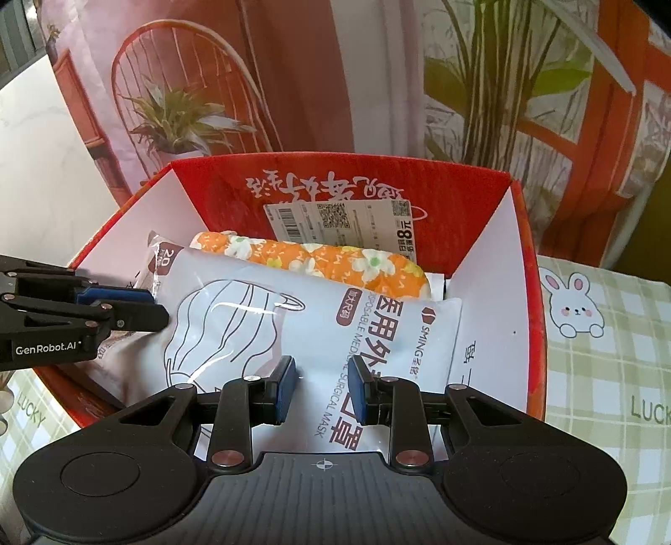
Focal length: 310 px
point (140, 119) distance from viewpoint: 0.479 m
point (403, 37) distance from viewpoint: 0.245 m
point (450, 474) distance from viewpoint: 0.049 m
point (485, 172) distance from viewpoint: 0.177 m
